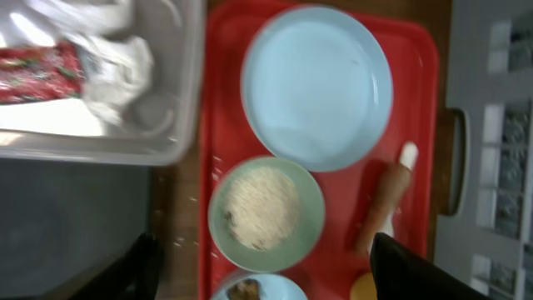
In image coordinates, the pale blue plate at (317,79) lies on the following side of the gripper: right.
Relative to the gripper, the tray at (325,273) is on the right.
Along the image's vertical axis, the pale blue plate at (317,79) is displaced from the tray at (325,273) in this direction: up.
